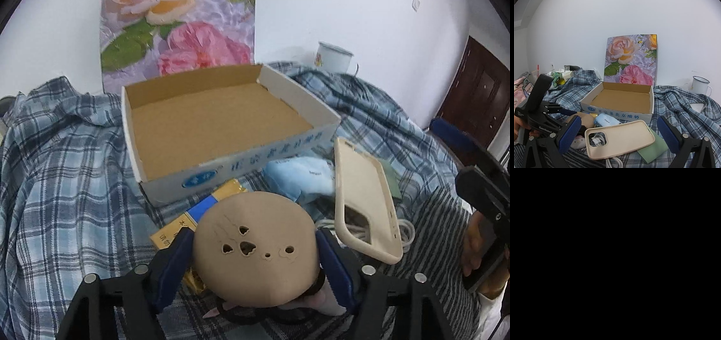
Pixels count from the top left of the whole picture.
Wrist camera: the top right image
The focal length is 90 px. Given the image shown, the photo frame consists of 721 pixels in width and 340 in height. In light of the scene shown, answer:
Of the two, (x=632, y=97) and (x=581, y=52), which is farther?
(x=581, y=52)

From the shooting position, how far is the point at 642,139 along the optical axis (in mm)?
163

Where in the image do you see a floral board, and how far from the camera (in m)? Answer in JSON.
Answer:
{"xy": [630, 58], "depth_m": 0.461}

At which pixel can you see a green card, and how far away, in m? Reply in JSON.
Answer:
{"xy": [655, 150], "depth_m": 0.138}

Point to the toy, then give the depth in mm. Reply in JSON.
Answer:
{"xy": [587, 118], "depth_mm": 214}

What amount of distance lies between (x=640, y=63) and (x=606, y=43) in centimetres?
28.3

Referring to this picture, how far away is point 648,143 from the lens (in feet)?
0.500

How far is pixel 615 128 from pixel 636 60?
0.357m

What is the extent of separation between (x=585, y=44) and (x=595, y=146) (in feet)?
2.220

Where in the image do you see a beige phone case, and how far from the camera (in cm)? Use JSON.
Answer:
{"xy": [621, 135], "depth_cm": 17.3}

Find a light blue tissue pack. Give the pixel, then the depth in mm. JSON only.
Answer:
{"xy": [606, 119], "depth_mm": 210}

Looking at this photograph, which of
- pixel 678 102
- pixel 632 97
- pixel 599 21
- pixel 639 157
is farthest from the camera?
pixel 599 21

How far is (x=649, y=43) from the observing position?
40.8 cm

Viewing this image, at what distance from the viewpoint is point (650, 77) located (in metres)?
0.420

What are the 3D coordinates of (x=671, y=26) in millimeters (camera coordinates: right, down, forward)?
(302, -340, 364)

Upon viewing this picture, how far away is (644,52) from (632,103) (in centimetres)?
26.8

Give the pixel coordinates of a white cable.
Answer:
(614, 166)

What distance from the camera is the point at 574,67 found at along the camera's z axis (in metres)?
0.676

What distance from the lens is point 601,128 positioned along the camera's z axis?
0.598 feet

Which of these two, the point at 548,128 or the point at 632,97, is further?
the point at 632,97

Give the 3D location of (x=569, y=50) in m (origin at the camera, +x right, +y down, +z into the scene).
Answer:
(-0.451, -0.322, 0.717)

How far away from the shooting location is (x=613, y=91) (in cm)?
42.9

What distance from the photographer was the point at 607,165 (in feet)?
0.369
